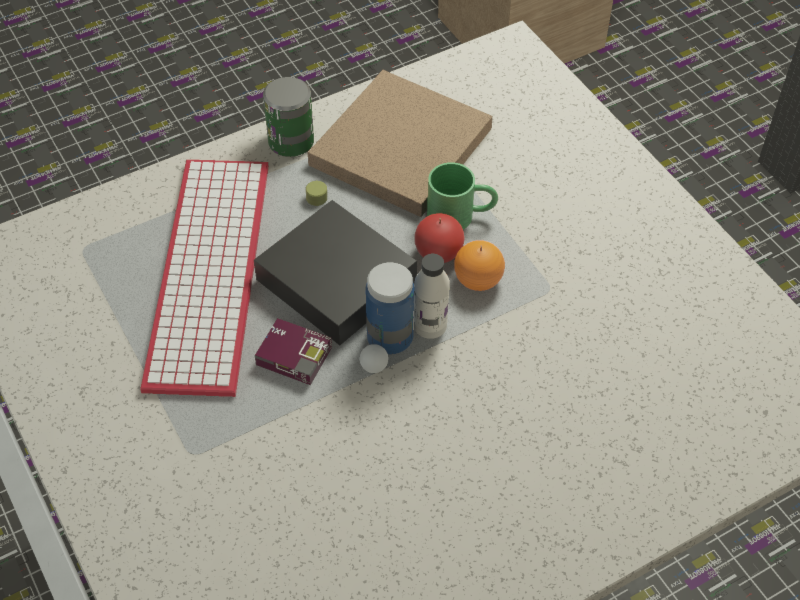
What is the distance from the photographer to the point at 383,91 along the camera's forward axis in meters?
2.039

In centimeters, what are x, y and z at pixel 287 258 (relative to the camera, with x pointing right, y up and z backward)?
(-16.2, 6.0, -180.2)

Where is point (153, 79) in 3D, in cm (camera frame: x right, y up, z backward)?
(-68.2, 61.0, -345.4)

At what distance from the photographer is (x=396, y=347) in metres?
1.740

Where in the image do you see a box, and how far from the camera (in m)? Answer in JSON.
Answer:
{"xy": [328, 269], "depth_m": 1.790}

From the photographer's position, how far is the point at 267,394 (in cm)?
171.7

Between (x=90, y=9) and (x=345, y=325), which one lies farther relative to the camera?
(x=90, y=9)

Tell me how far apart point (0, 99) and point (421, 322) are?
207.7 cm

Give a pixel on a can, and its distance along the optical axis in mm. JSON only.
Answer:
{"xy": [288, 116], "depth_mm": 1916}

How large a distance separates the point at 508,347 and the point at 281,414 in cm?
33.5

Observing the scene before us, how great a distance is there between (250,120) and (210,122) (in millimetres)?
107

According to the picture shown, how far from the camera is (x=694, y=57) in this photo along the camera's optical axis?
3.520 m

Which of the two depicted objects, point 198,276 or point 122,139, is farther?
point 122,139

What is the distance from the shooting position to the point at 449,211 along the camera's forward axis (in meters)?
1.857

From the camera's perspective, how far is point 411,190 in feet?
6.255

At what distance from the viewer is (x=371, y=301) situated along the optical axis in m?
1.673

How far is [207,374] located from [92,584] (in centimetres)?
32.4

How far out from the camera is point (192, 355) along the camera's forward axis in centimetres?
173.9

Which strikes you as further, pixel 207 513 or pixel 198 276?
pixel 198 276
